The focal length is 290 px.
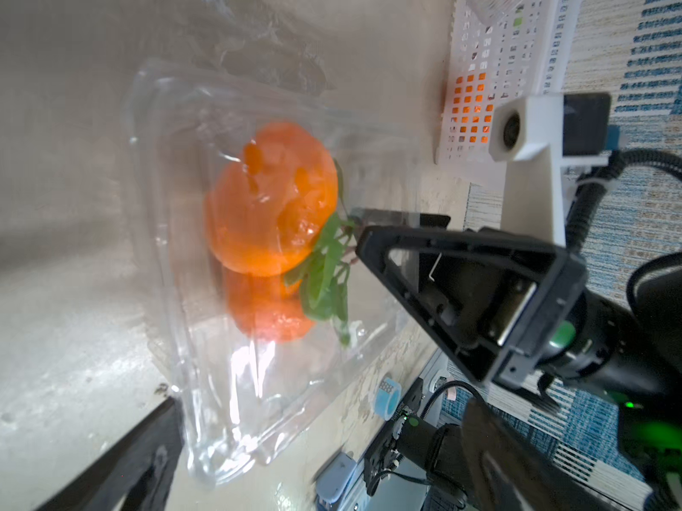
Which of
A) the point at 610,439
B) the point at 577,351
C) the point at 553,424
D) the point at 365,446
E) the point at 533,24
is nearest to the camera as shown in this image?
the point at 577,351

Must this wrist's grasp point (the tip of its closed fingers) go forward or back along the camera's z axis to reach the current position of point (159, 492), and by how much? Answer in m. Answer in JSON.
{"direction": "back", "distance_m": 0.019}

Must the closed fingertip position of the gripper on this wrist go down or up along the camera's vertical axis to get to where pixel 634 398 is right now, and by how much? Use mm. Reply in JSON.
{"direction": "down", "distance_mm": 33}

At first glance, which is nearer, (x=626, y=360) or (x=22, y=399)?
(x=22, y=399)

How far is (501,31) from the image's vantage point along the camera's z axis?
1.004 feet

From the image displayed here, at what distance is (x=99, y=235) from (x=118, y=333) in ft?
0.146

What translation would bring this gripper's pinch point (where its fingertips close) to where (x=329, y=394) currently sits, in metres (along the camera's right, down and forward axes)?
(-0.008, 0.085, 0.200)

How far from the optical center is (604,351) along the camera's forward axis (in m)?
0.181

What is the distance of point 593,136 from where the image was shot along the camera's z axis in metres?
0.159

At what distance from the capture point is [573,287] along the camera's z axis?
137 mm

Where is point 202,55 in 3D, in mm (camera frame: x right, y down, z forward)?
(-65, -88, 128)

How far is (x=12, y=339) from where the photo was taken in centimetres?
9.9

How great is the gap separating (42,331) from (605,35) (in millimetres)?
706

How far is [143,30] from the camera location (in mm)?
108

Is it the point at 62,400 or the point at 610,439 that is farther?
the point at 610,439

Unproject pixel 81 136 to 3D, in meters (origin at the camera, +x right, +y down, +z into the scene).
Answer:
(-0.098, -0.042, 0.101)

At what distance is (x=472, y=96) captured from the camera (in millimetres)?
342

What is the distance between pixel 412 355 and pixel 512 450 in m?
0.436

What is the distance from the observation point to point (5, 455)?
0.106 m

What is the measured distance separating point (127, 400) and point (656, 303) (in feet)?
0.958

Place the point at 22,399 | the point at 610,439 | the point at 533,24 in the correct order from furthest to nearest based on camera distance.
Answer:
the point at 610,439 > the point at 533,24 > the point at 22,399

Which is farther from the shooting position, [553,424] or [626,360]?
[553,424]

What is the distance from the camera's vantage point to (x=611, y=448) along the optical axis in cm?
60.5

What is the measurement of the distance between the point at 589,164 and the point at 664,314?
89mm

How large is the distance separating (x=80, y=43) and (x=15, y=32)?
0.053 feet

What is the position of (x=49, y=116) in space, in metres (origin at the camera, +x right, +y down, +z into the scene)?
(-0.103, -0.046, 0.093)

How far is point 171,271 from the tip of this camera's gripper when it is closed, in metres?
0.101
